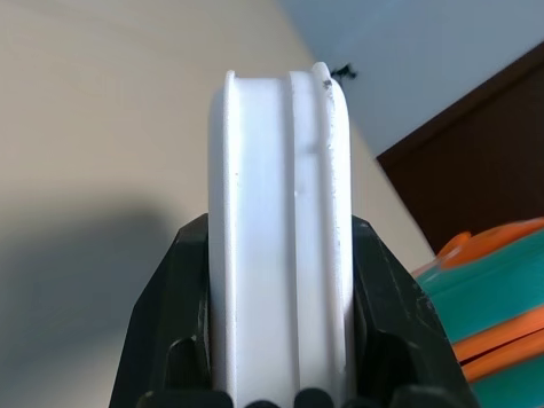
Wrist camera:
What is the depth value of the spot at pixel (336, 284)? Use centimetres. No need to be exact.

About 8 centimetres.

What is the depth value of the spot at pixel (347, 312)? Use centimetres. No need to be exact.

About 8 centimetres.

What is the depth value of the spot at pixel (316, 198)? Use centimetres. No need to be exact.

About 9 centimetres.

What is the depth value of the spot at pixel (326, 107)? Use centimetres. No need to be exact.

About 9 centimetres.

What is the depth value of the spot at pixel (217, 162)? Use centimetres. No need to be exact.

About 9 centimetres.

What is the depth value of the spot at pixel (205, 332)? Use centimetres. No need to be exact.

About 8 centimetres.

